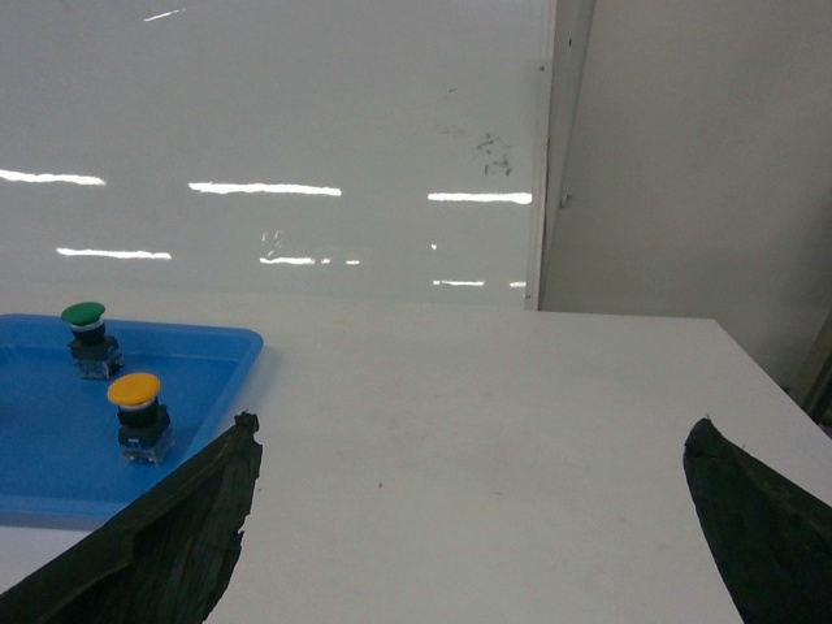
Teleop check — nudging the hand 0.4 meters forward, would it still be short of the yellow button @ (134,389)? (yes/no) no
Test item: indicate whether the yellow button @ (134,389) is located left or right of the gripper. left
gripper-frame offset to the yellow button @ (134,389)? left by 0.245 meters, down by 0.182 meters and forward by 0.248 meters
